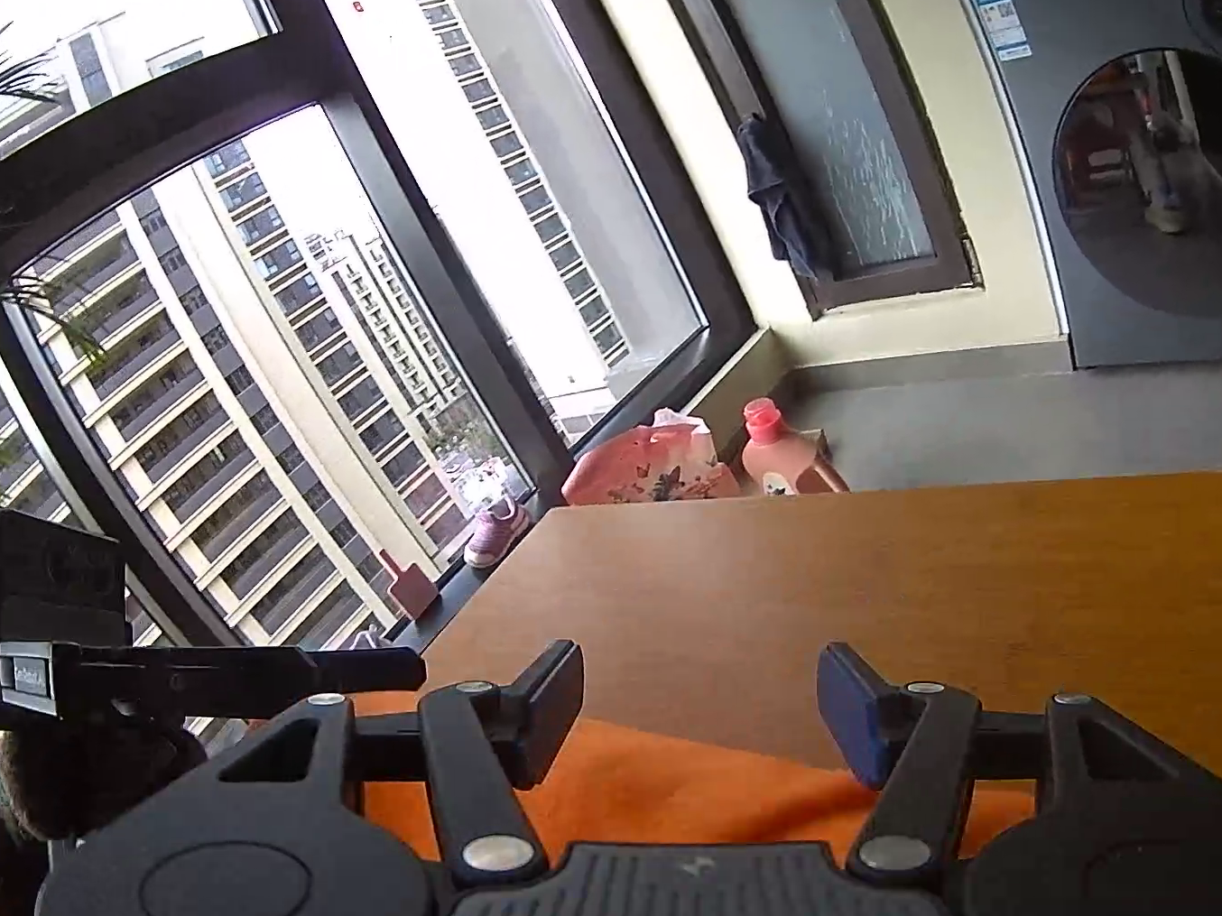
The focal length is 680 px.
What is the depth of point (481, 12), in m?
1.227
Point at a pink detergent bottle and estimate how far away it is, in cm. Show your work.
Pixel: (781, 459)
Edge pixels: (755, 481), (808, 439)
Span in pixels = √((808 - 755)² + (481 - 439)²) = 68 px
Physical span ≈ 11.6 cm
Distance = focal length × physical span / span in pixels = 680 × 11.6 / 68 = 116.0 cm
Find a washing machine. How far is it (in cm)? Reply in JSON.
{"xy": [1137, 43], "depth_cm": 78.1}
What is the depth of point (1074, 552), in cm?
27.9
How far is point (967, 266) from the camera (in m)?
1.355
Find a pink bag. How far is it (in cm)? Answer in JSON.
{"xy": [666, 459], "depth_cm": 110.9}
